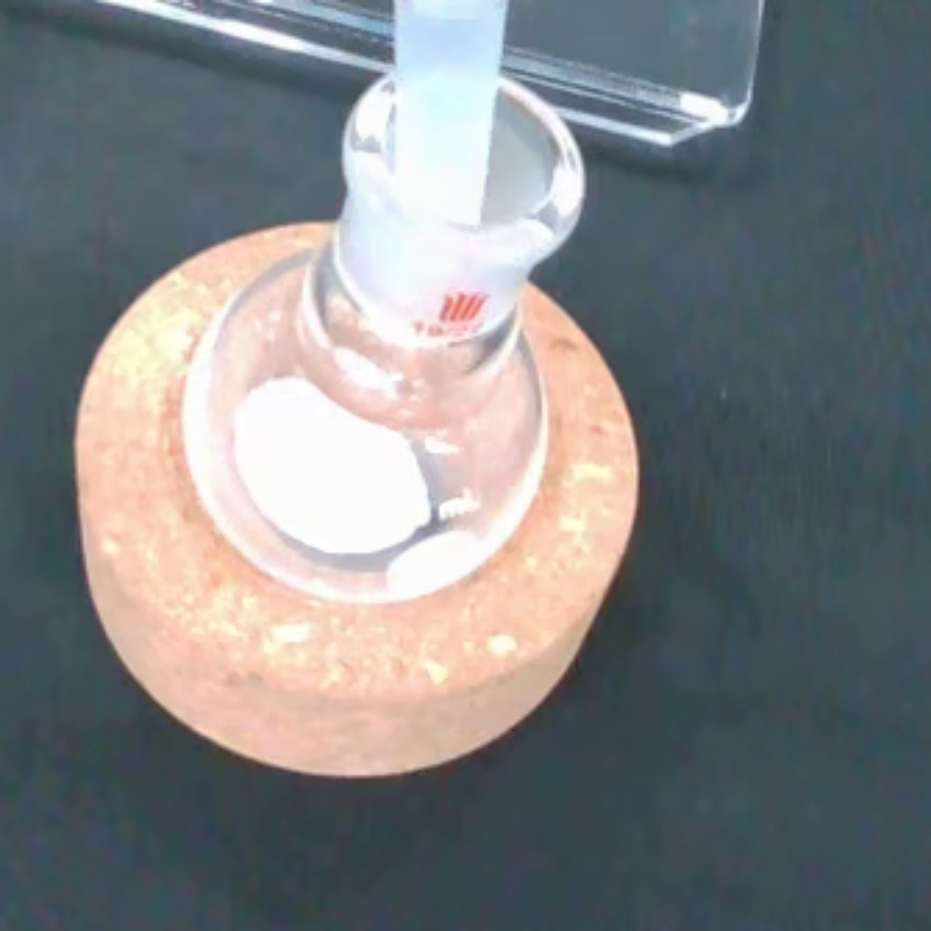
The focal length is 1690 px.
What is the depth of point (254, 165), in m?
0.296
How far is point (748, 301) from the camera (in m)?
0.300
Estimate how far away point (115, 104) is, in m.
0.298
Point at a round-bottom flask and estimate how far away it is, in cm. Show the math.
Pixel: (365, 404)
Edges: (224, 312), (532, 356)
Span in pixels = √((532 − 224)² + (356 − 312)²) = 311 px
Real span ≈ 4.1 cm
Depth = focal length × real span / span in pixels = 1690 × 4.1 / 311 = 22.3 cm
